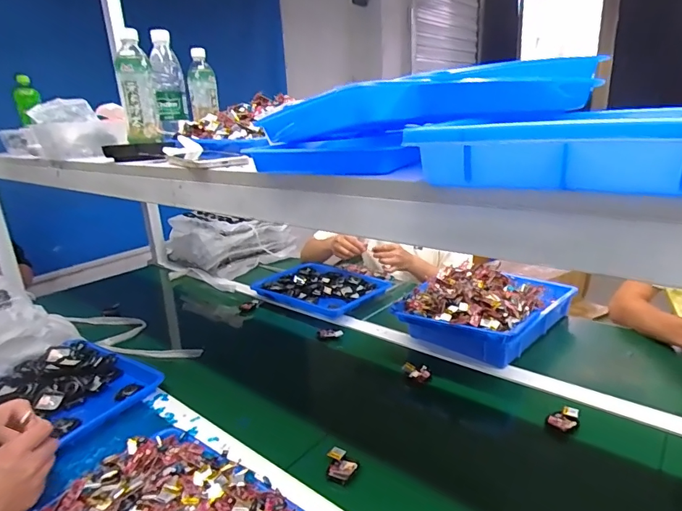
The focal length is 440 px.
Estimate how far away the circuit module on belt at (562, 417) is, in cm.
69.2
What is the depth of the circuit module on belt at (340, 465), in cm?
62.7
